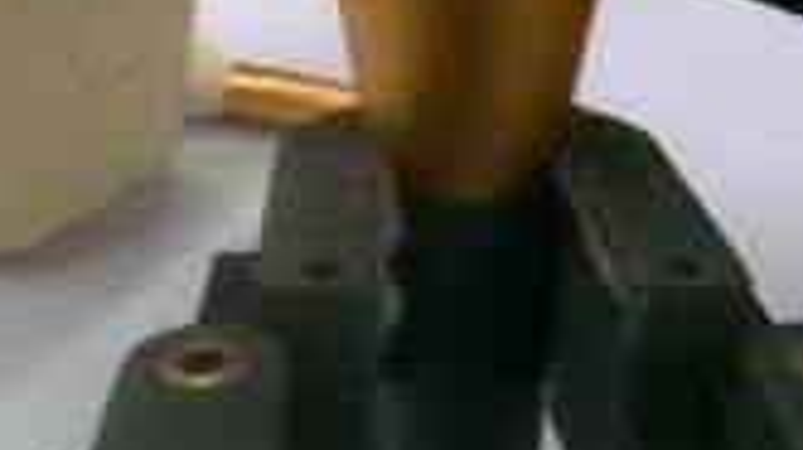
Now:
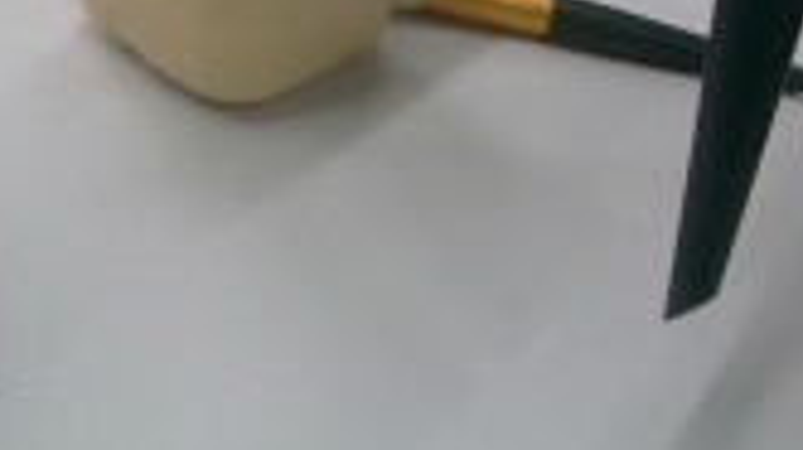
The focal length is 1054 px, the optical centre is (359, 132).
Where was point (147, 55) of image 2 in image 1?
out of view
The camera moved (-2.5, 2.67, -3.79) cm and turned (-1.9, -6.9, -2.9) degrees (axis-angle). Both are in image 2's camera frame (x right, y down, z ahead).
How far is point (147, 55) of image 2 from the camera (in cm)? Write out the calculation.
Match in image 1: out of view, so can't triangulate
Estimated depth ≈ 32.0 cm
